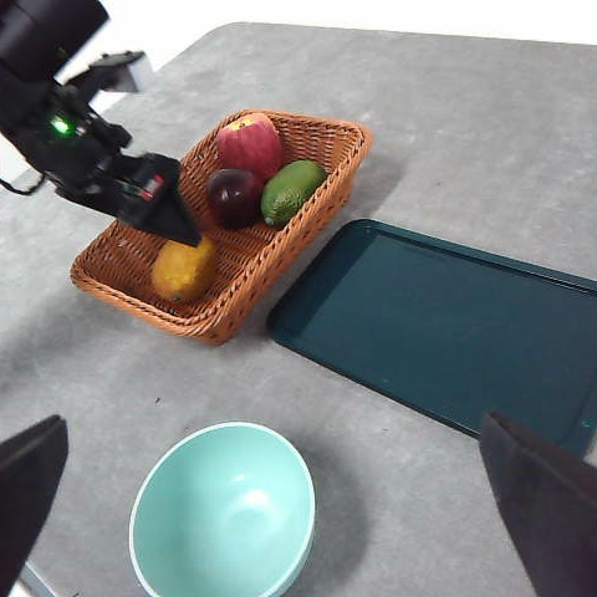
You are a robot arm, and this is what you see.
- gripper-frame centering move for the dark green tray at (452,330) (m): 0.143 to the right, 0.116 down
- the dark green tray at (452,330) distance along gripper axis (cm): 30.5
